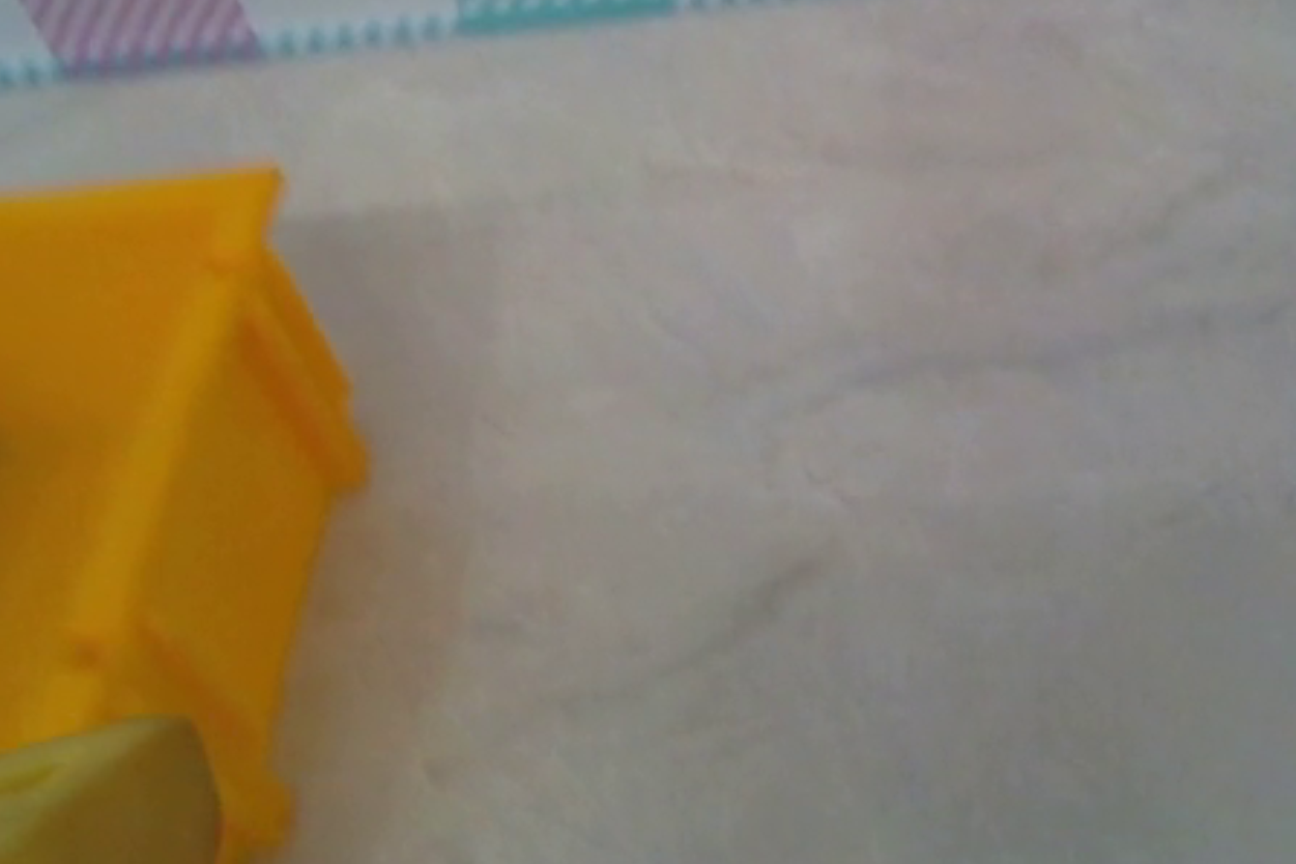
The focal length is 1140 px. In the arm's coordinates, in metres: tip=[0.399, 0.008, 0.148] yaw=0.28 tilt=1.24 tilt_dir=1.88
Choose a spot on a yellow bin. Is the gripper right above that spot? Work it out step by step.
Yellow bin: pixel (181, 442)
Going straight down, the gripper lands: below the picture
Gap right in the picture ≈ -0.113 m
Gap up in the picture ≈ 0.093 m
Picture right, in the arm's axes = (cos(yaw), sin(yaw)) = (cos(0.28), sin(0.28)) = (0.961, 0.276)
Picture up, in the arm's axes = (-sin(yaw), cos(yaw)) = (-0.276, 0.961)
Move = gap right × picture right + gap up × picture up = -0.113 × (0.961, 0.276) + 0.093 × (-0.276, 0.961) = (-0.134, 0.058) m
New position = tip + move = (0.399, 0.008) + (-0.134, 0.058) = (0.265, 0.066) m
Distance to move = √((-0.134)² + 0.058²) = 0.146 m
Lined up (within 0.02 m)? 0.146 ≥ 0.02, so no
